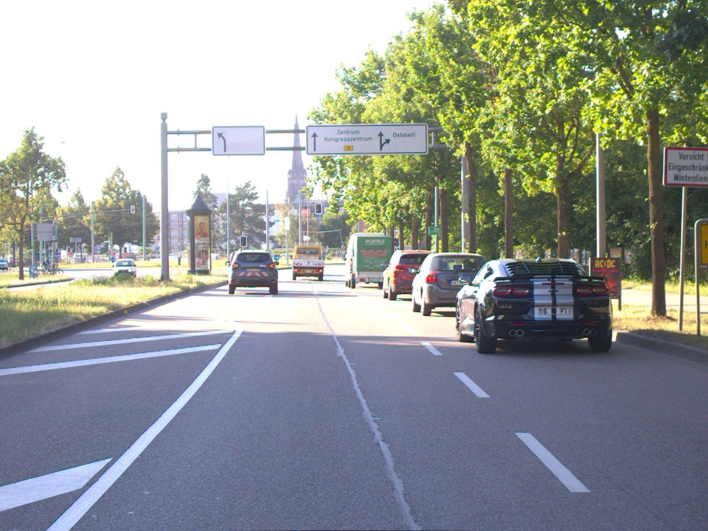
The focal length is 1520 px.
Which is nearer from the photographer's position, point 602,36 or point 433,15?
point 602,36

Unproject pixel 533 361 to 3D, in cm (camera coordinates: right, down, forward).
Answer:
(240, 127, 2030)

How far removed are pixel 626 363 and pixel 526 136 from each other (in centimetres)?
1922

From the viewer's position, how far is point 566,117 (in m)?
36.9

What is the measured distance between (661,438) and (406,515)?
4115mm

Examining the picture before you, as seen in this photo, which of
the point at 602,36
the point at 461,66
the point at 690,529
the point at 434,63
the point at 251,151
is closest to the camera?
the point at 690,529

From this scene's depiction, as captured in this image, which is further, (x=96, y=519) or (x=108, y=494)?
(x=108, y=494)

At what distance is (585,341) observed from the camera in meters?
20.3

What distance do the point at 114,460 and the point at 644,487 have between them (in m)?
3.75

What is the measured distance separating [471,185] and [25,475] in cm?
5874

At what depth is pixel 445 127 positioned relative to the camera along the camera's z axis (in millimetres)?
62370

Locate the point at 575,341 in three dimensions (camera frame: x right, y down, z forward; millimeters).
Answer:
(2951, 1013, 20276)

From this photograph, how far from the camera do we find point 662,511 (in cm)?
894

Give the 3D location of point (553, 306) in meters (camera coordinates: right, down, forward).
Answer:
(2.61, 0.53, 19.82)

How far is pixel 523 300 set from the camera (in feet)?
67.0

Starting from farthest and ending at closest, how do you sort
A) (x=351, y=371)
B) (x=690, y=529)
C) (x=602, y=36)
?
(x=602, y=36)
(x=351, y=371)
(x=690, y=529)

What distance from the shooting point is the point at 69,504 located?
9.02 metres

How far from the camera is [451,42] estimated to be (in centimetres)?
4685

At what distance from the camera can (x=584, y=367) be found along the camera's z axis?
1921 cm

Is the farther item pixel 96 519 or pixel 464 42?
pixel 464 42

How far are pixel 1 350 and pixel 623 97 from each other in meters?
13.5

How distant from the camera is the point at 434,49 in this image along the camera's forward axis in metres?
55.7

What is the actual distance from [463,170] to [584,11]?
132 feet
